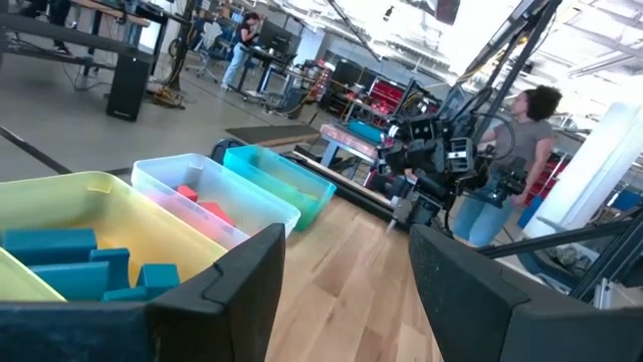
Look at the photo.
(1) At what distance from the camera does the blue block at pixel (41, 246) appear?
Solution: The distance from the camera to the blue block at pixel (41, 246) is 25.0 centimetres.
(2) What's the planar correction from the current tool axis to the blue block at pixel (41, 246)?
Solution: To point right at the blue block at pixel (41, 246), I need to shift 23.0 centimetres left and 7.6 centimetres down.
